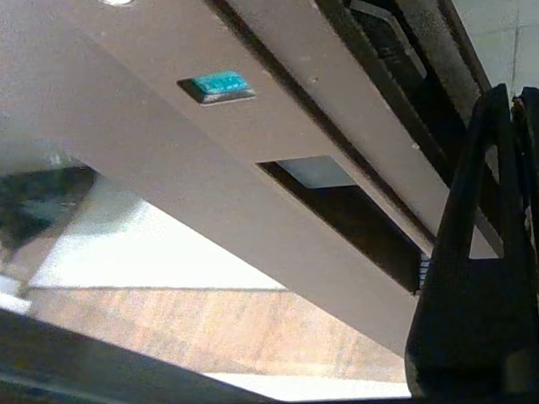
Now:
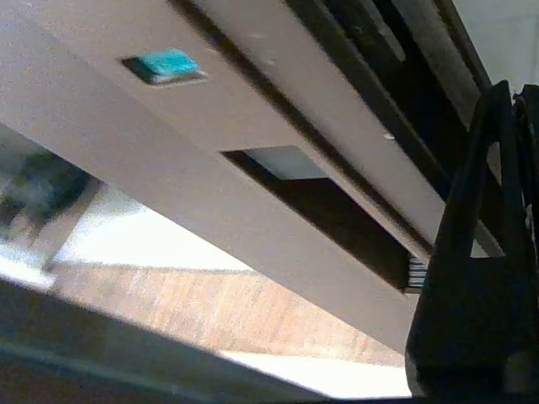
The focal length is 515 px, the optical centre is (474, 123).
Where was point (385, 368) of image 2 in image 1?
[370, 383]
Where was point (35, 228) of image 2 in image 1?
[9, 252]
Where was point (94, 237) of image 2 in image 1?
[73, 259]
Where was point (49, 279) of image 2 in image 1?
[25, 303]
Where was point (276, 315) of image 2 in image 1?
[261, 333]
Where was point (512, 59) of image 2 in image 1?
[492, 71]
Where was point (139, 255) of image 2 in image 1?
[119, 275]
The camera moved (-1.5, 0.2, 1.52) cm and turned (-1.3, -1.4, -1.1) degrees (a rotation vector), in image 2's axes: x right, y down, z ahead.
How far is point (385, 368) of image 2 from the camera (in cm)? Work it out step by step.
In image 1: (370, 383)
Lens distortion: small
Corrected for the turn = (370, 383) rotated by (1.3, 1.4, 1.1) degrees = (379, 365)
Disparity in x = 379 - 385 = -6 px, too small to triangulate
Depth by eye ≈ 115.2 cm
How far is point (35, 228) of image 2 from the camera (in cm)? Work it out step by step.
In image 1: (9, 252)
Lens distortion: too large to triangulate
Depth by eye ≈ 179.9 cm
